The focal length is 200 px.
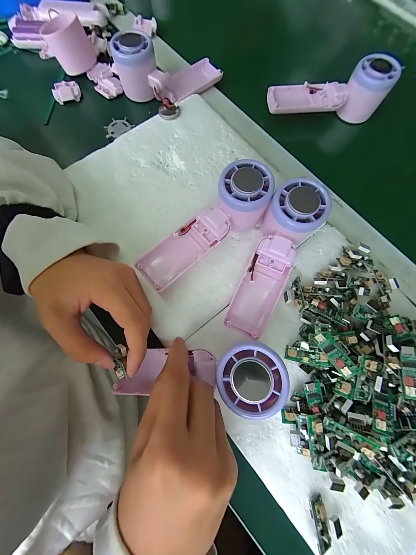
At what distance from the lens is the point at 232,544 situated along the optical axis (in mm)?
291

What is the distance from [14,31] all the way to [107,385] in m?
0.548

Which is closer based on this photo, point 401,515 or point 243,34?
point 401,515

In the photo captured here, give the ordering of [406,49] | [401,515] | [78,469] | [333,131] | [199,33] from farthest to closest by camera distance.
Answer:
[199,33] → [406,49] → [333,131] → [78,469] → [401,515]

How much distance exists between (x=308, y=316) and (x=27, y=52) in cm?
57.6

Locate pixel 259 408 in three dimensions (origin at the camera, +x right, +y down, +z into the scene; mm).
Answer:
(39, 99, 151)

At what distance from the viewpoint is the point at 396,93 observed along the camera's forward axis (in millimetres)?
496

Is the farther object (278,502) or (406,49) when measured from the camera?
(406,49)

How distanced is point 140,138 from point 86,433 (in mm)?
387

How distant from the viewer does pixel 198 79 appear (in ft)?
1.034

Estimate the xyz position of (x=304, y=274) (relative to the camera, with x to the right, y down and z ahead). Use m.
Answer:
(0.114, -0.003, 0.241)

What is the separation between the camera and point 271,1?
519 mm

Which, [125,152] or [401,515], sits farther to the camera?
[125,152]

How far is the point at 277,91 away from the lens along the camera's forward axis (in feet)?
0.996

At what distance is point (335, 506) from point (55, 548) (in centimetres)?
31.0

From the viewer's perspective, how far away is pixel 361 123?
0.321m

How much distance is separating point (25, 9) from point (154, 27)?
20.5 centimetres

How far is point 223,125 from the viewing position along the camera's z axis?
0.289m

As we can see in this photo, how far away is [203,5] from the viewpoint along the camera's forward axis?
487mm

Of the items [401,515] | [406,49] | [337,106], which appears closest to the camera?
[401,515]

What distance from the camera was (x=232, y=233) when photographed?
248mm

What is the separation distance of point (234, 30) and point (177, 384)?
860 millimetres

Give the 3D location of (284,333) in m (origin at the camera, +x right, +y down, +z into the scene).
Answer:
(0.082, 0.060, 0.218)
